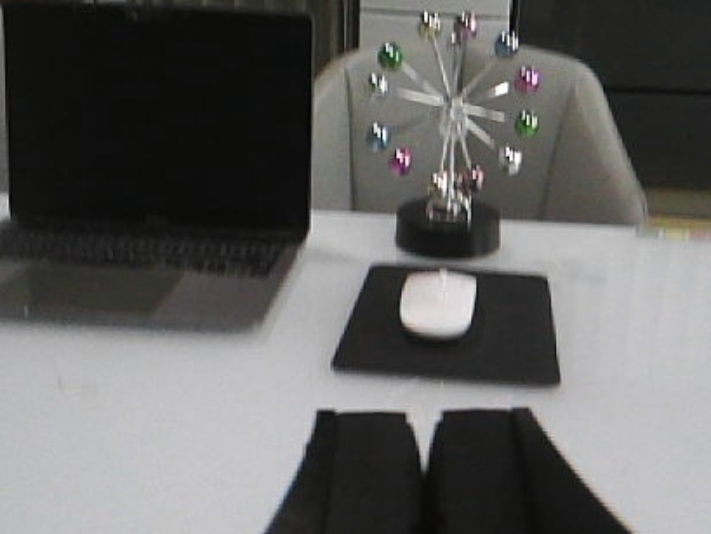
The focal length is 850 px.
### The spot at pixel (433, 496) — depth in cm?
It's 10.1 cm away.

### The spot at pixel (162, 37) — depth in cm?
It's 82.2 cm away.

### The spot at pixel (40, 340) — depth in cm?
It's 65.3 cm away.

